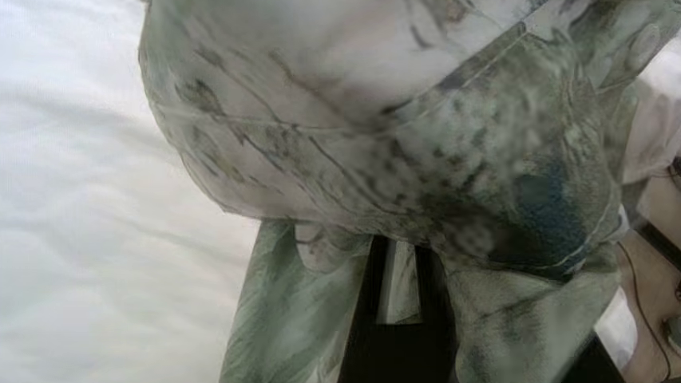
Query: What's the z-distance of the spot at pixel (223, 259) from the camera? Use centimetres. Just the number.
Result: 42.5
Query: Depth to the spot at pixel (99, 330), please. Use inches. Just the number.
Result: 15.3
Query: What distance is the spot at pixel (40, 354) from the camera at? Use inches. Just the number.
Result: 14.7
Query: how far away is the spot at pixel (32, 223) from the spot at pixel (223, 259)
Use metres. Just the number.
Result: 0.144
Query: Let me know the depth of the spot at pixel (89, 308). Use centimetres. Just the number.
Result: 39.5
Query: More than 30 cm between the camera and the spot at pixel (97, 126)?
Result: Yes.
